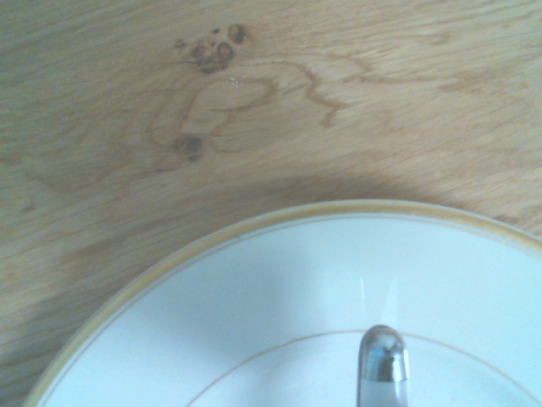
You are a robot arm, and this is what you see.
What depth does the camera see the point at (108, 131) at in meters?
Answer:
0.19
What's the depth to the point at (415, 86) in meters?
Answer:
0.19
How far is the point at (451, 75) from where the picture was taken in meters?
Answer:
0.19
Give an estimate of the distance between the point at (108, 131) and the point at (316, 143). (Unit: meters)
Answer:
0.08
